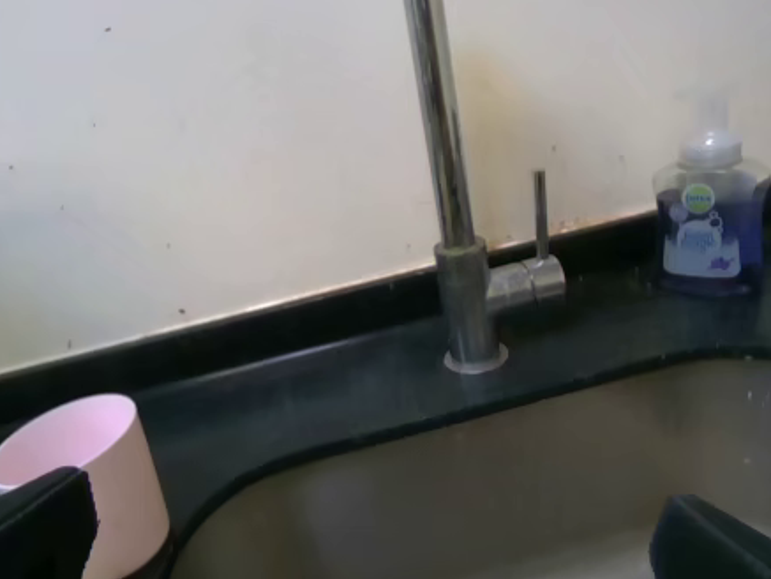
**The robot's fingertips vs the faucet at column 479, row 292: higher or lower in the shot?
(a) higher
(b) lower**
(b)

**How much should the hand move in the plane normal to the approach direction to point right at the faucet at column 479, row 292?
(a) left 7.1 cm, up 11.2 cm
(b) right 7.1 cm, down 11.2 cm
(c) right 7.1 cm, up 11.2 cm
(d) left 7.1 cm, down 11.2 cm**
(b)

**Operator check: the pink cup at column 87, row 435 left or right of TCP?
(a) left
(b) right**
(a)

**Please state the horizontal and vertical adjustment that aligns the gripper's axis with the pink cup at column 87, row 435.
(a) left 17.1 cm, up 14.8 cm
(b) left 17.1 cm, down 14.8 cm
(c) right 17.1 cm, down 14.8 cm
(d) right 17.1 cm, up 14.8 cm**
(b)

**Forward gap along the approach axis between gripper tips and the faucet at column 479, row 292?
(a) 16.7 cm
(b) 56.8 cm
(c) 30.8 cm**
(c)

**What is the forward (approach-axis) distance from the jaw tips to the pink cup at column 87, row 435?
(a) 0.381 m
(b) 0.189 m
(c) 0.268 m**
(b)

